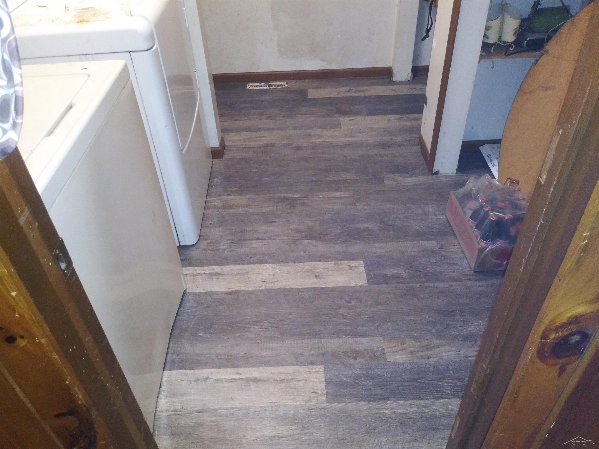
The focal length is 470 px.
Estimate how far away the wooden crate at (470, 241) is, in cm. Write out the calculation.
Edge pixels: (445, 210), (507, 266)
Physical size ≈ 35.8 cm
Size in the image = √((507 − 445)² + (266 − 210)²) = 84 px
Depth = focal length × physical size / size in the image = 470 × 35.8 / 84 = 200.3 cm
